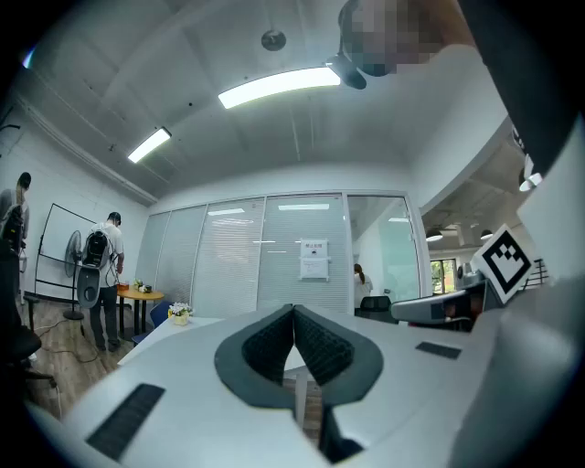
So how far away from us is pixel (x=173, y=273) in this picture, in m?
2.361 m

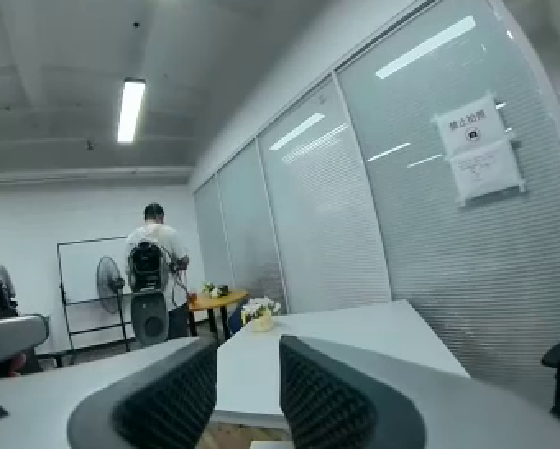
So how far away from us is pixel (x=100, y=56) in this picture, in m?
2.532 m

